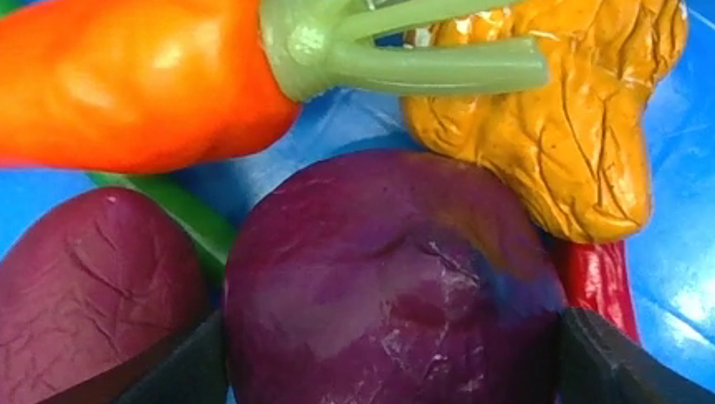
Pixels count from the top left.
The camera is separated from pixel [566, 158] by 14.6 cm.
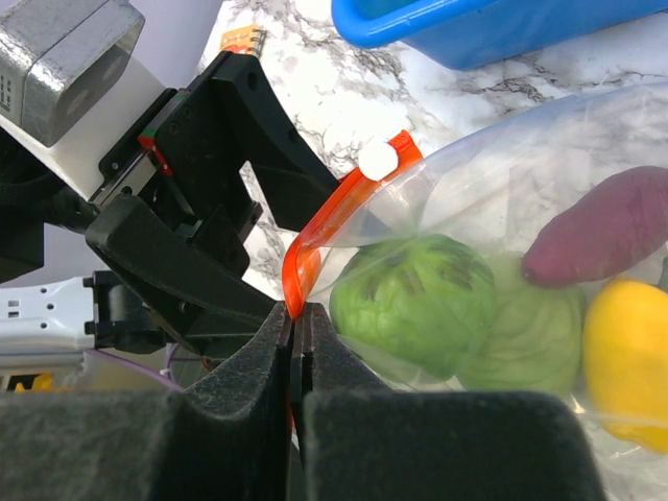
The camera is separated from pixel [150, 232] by 15.8 cm.
